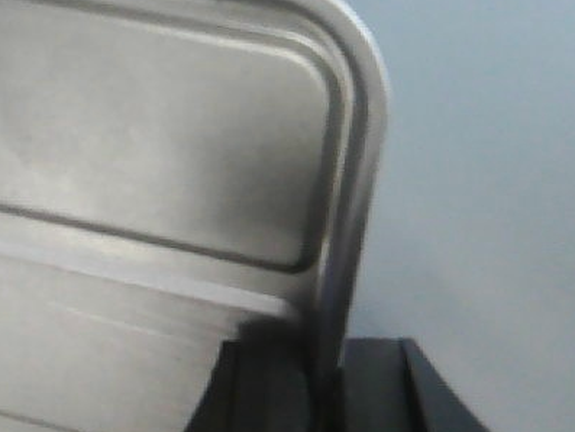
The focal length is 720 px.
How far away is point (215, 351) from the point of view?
118mm

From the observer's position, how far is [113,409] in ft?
0.41

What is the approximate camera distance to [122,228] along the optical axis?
11.1cm

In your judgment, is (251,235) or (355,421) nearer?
(355,421)

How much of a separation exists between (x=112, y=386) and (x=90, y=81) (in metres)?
0.05

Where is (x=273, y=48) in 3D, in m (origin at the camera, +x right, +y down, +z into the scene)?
(-0.002, -0.024, 0.104)

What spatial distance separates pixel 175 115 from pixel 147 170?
0.035 feet

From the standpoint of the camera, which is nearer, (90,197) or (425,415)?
(425,415)

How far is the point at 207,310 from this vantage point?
0.374 feet

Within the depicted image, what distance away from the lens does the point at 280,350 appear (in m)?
0.10

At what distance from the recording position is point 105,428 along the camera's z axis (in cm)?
12.7

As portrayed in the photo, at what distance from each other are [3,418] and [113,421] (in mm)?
21

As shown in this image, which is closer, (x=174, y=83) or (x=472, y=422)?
(x=472, y=422)

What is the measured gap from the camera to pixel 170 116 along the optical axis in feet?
0.36

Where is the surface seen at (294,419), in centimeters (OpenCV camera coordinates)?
(0.1, 2.5, 8.9)

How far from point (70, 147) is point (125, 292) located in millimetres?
25

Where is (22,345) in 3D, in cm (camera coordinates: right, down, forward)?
(-4.4, 2.1, 12.1)

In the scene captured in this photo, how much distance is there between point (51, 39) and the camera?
110 millimetres

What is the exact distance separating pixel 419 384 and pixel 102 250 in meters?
0.05

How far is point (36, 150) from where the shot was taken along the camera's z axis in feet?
0.39

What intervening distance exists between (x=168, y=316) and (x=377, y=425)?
0.04 m
